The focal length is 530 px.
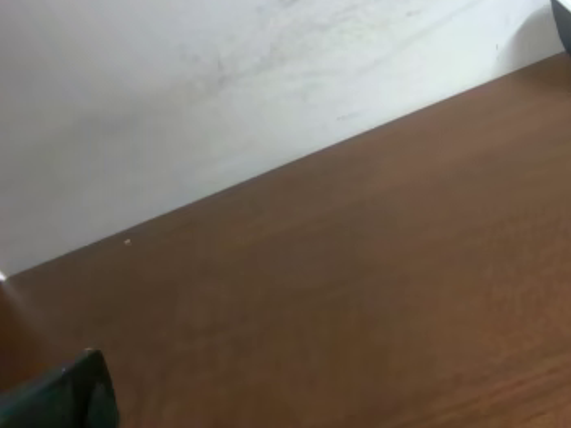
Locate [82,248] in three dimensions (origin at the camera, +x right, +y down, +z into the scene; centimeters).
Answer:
(-26.2, 4.4, 75.0)

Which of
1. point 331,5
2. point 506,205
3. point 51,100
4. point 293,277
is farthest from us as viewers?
point 51,100

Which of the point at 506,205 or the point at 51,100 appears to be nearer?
the point at 506,205

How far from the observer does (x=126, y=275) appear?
0.614m

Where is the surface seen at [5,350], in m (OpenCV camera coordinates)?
(-0.283, 0.140, 0.604)

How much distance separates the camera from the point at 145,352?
47.0cm

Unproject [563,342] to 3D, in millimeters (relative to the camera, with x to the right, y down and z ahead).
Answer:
(153, 72, 273)

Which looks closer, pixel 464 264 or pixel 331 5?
pixel 464 264

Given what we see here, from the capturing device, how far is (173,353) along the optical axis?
17.67 inches

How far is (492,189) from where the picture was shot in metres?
0.414

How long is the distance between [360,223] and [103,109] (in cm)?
35.8

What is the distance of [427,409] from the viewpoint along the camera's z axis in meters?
0.286

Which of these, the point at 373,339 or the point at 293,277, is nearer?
the point at 373,339

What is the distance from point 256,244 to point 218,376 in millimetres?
160

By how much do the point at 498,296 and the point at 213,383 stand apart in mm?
209

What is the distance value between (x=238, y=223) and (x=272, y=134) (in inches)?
5.03

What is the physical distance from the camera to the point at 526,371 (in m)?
0.271

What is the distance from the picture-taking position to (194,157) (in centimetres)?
67.6

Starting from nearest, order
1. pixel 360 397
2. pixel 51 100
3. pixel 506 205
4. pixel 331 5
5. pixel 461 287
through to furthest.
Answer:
pixel 360 397 → pixel 461 287 → pixel 506 205 → pixel 331 5 → pixel 51 100

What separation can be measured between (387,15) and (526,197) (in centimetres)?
28.0

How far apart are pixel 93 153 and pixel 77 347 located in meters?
0.252

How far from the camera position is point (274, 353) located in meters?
0.388

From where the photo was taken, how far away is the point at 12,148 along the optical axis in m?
0.695
